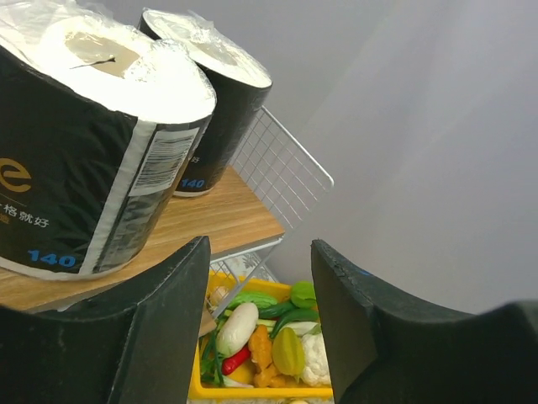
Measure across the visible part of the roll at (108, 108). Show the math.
Actual size: about 12.6 cm
Edge pixels: (108, 18), (108, 272)
Size in the image = 272 - 18 = 254 px
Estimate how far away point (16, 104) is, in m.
0.114
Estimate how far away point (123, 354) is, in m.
0.060
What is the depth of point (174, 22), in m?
0.216
